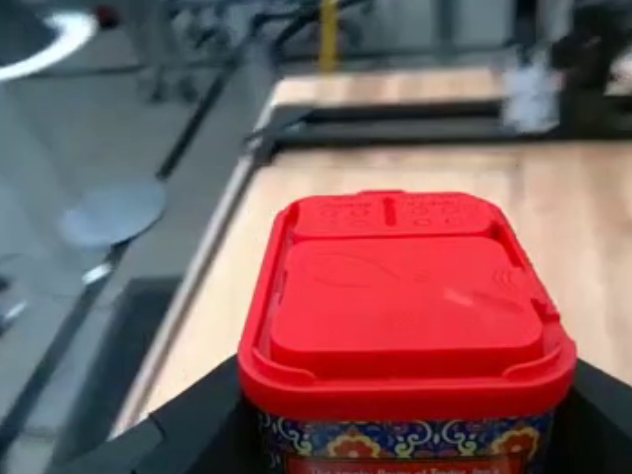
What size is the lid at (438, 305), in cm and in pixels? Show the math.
Real span: about 4.3 cm
Opposite edges: (251, 307), (550, 304)
Span in pixels = sqrt((550 - 251)^2 + (307 - 304)^2) = 299 px
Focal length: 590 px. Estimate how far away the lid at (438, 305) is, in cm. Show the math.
Distance from the camera = focal length * real span / span in pixels = 590 * 4.3 / 299 = 8.5 cm
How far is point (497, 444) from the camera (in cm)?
7.9
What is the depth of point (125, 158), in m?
2.476
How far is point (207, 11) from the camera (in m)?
3.056
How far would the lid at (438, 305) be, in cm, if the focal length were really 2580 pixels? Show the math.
Distance from the camera = focal length * real span / span in pixels = 2580 * 4.3 / 299 = 37.1 cm
